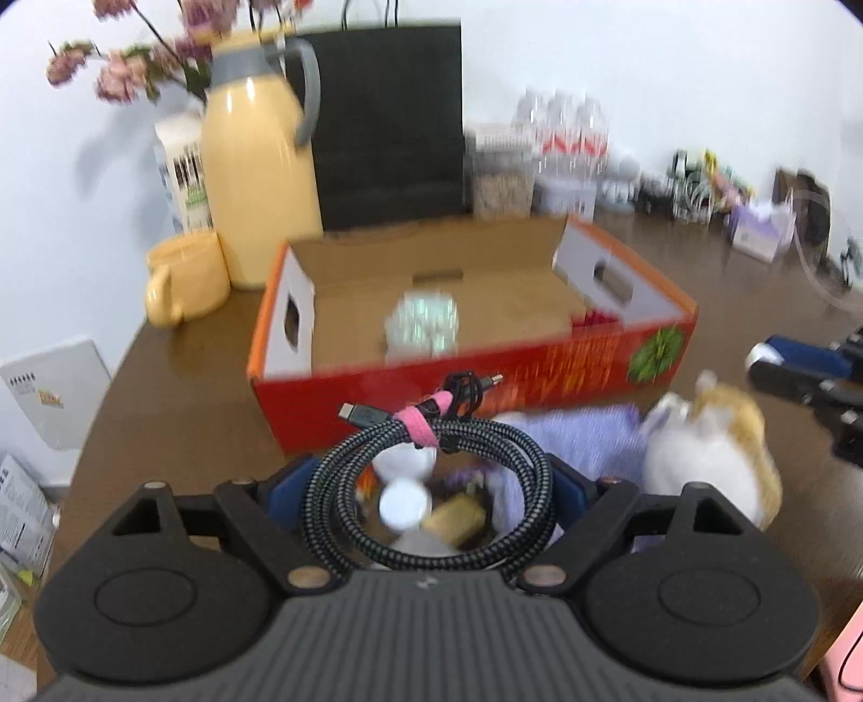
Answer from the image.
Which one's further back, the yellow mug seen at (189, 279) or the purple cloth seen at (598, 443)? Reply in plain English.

Looks like the yellow mug.

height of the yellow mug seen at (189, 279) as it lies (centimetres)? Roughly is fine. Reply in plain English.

I'd say 7cm.

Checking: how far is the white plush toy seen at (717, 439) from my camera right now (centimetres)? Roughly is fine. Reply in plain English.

14cm.

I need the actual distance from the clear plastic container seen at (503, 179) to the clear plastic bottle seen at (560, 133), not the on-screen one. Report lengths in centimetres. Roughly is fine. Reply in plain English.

About 18cm.

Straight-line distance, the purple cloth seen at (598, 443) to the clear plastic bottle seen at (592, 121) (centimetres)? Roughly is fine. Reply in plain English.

Estimated: 68cm.

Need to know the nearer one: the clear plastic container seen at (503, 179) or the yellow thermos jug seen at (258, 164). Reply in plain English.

Looks like the yellow thermos jug.

